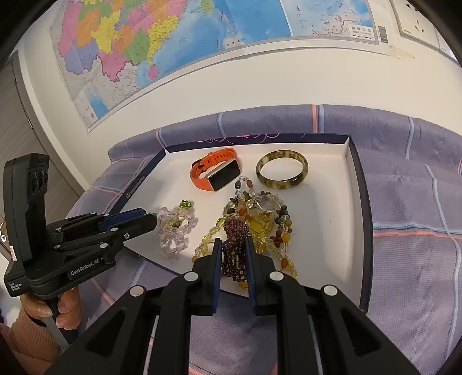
**Looking at the picture, what's the actual width of the orange smartwatch? A rough figure will do. Say it as you would aloud.**
Six centimetres

**How far is the tray at column 329, row 208 to the orange smartwatch at column 219, row 177? A rough figure will do. Say it as you would aloud.**
Twelve centimetres

**Which one is more in the foreground, the orange smartwatch or the tray?**
The tray

